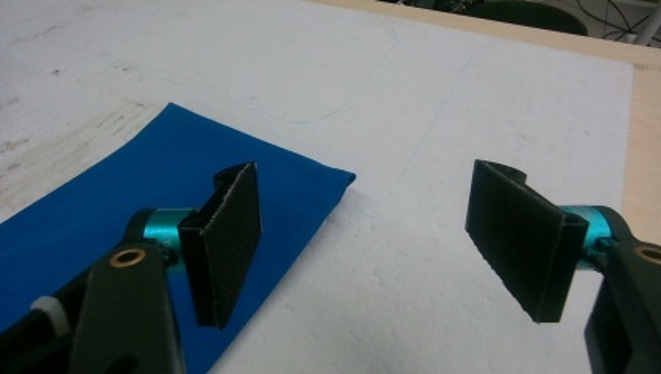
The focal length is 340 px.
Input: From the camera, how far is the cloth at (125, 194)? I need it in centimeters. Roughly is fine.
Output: ~22 cm
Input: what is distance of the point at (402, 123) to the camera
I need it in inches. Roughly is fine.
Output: ~10 in
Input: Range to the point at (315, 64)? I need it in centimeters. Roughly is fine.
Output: ~32 cm
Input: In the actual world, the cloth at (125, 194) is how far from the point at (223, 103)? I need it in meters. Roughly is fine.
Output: ~0.11 m
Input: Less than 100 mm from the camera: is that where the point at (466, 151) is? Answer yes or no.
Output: no
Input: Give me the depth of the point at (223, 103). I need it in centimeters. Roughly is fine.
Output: ~29 cm
